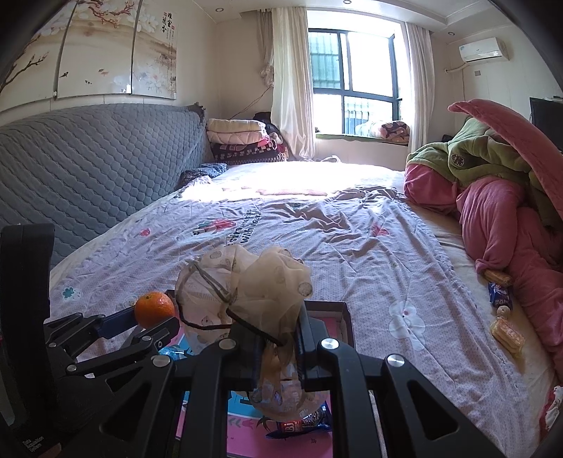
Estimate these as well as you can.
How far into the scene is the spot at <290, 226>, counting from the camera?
58.3 centimetres
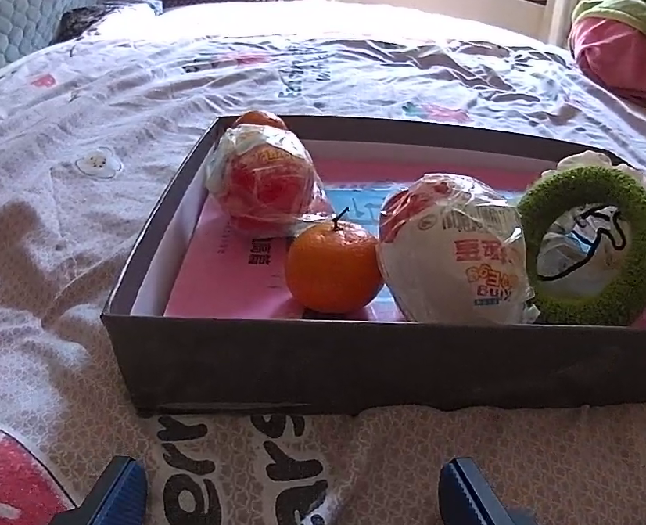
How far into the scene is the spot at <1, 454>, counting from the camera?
10.6 centimetres
